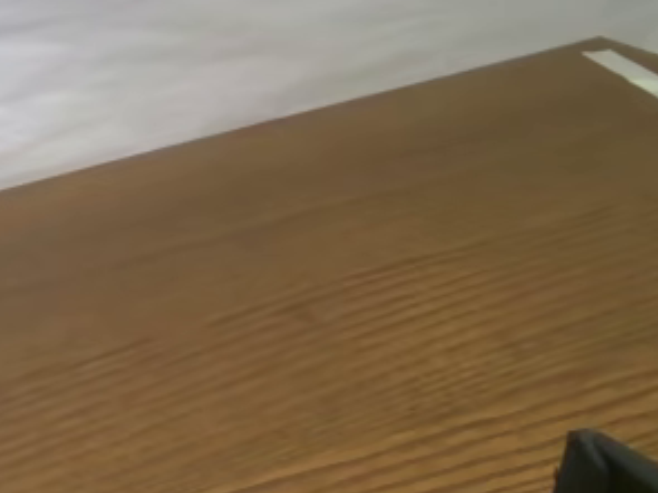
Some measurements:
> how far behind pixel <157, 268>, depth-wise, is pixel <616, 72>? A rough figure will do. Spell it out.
nine inches
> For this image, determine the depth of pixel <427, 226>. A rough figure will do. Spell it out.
twenty inches
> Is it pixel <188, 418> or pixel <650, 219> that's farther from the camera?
pixel <650, 219>
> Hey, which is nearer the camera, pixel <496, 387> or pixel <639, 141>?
pixel <496, 387>
